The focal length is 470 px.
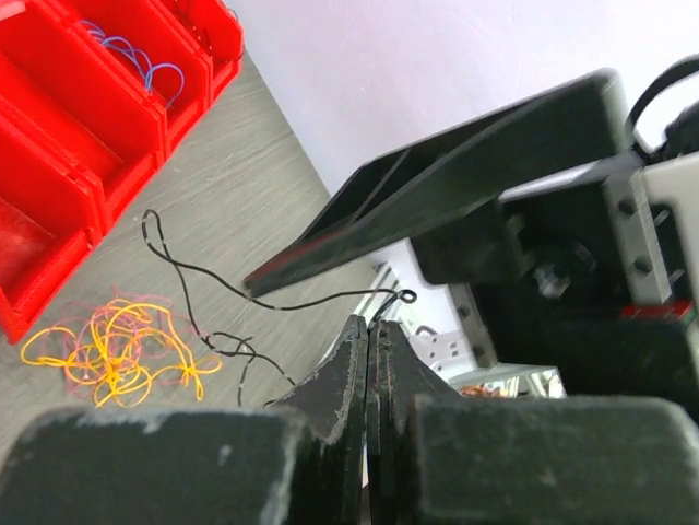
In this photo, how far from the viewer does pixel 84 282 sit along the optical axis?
460 mm

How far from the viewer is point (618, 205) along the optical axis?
147 millimetres

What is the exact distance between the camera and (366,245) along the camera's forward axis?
143 millimetres

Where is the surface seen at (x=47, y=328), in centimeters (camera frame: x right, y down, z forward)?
(-25.8, 5.7, 42.2)

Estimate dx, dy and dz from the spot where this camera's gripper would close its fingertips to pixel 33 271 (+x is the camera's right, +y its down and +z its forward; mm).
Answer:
(-267, -11, 256)

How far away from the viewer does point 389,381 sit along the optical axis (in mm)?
88

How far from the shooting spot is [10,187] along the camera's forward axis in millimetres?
415

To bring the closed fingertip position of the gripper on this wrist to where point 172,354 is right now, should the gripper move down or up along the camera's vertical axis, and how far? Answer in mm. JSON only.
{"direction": "down", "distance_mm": 78}

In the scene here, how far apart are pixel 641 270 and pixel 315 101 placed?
0.756 meters

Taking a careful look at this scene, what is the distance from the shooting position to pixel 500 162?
0.444ft

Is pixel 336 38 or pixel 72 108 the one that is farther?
pixel 336 38

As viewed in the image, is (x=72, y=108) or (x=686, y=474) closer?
(x=686, y=474)

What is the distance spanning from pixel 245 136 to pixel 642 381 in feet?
2.171

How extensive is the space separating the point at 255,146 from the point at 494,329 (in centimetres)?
60.5

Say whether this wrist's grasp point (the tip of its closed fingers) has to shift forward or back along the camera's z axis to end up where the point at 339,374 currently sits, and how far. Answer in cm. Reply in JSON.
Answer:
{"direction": "back", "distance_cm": 5.7}

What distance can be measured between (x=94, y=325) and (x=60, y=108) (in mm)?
223

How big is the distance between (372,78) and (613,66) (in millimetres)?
363

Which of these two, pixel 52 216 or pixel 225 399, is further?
pixel 225 399

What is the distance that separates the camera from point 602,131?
122 millimetres

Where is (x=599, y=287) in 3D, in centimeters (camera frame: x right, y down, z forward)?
(9.0, 0.9, 16.3)

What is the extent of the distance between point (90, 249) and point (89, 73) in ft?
0.555

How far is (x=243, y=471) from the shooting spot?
31 millimetres

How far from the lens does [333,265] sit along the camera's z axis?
0.146 meters

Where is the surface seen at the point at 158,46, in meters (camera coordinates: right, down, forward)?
(-0.219, -0.249, 0.560)

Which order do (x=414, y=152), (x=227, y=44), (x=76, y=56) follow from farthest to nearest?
(x=227, y=44), (x=76, y=56), (x=414, y=152)

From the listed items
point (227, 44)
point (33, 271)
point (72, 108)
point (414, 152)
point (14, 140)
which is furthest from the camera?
point (227, 44)

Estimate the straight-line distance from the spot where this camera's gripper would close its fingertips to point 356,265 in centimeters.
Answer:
70.6
